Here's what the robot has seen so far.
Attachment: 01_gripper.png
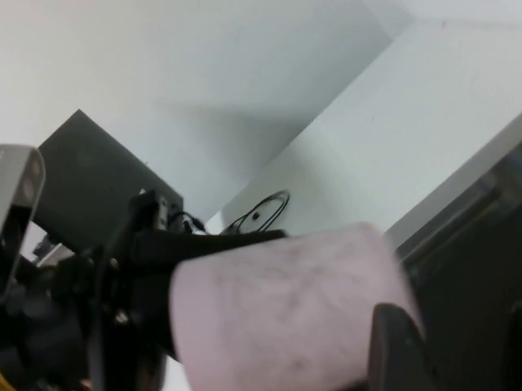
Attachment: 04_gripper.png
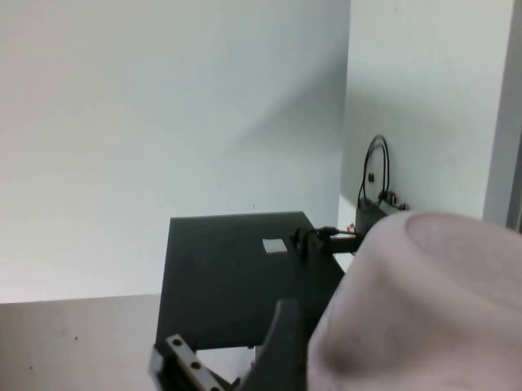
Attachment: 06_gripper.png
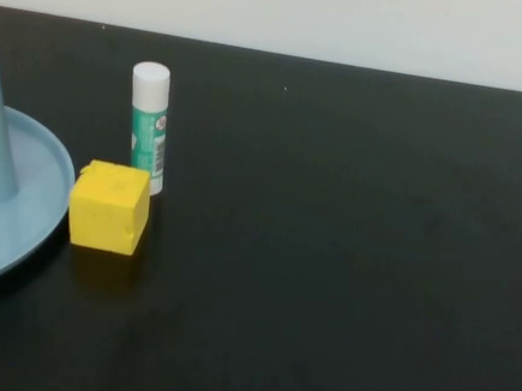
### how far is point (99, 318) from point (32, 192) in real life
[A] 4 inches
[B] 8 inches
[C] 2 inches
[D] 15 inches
[A]

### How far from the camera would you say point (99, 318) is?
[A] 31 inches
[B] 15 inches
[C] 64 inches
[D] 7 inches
[B]

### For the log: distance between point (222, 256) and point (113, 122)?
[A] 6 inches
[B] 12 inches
[A]

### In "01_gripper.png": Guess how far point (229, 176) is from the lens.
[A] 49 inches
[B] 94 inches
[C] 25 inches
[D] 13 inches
[A]

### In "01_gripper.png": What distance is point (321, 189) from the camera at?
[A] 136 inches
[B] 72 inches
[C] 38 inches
[C]

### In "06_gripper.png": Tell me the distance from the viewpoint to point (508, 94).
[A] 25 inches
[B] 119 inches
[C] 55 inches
[A]

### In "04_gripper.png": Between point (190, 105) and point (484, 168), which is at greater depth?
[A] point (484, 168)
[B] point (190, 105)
[B]

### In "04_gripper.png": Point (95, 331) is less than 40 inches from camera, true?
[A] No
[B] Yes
[A]

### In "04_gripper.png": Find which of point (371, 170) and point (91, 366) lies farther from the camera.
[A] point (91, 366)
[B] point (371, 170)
[A]

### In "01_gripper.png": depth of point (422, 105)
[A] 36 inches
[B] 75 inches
[A]

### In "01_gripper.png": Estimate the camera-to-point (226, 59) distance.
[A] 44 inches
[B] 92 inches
[A]

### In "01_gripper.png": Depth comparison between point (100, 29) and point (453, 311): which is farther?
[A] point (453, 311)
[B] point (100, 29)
[B]

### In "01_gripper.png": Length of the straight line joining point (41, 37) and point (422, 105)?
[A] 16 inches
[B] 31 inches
[B]

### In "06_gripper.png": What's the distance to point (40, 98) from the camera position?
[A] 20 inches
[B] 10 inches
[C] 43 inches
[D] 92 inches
[A]

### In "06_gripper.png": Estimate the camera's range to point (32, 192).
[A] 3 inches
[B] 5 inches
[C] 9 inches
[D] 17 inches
[D]

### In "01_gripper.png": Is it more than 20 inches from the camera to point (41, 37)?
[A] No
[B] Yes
[B]

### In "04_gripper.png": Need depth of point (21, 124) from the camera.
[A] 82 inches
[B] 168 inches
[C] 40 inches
[C]

